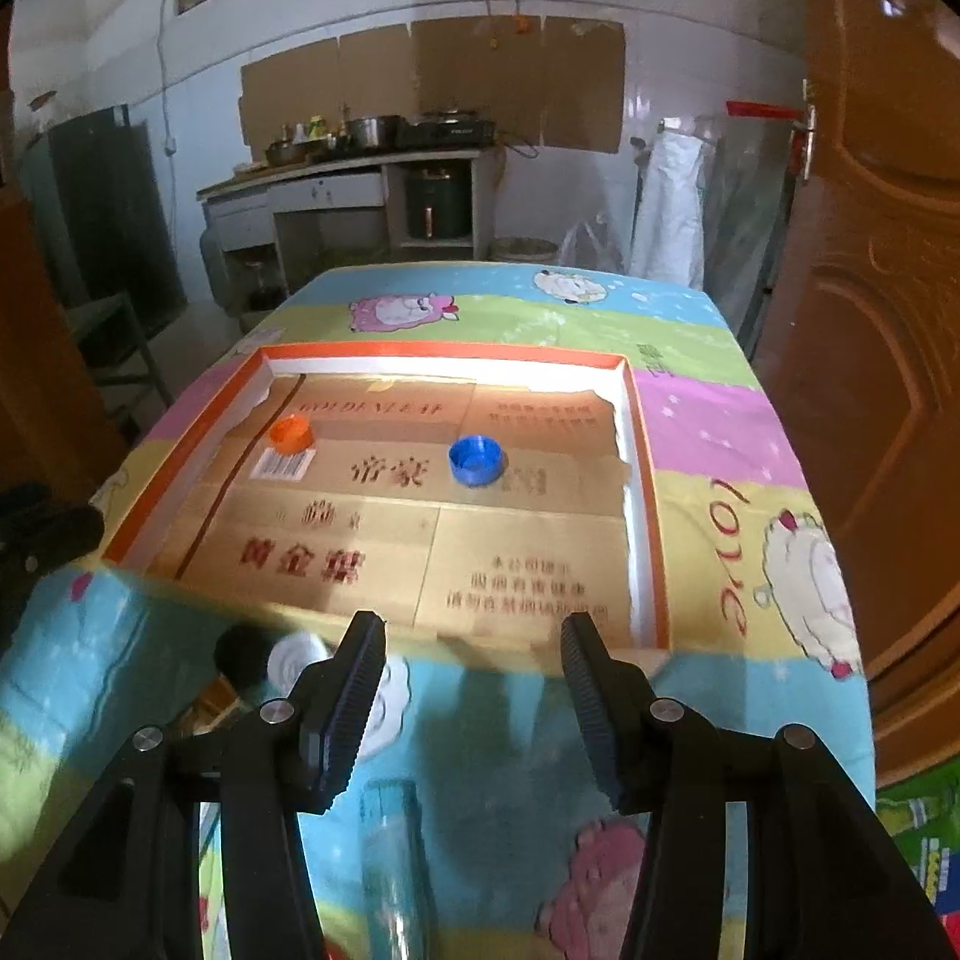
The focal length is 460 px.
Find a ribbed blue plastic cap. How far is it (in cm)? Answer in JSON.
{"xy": [476, 458], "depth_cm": 26.7}
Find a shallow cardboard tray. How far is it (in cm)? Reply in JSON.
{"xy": [647, 515], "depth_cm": 22.6}
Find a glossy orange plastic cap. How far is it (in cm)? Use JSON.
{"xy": [291, 434], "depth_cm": 28.6}
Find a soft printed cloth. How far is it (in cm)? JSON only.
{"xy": [707, 456], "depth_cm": 28.8}
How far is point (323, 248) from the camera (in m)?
1.741
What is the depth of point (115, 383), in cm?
140.4
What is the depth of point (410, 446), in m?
0.289
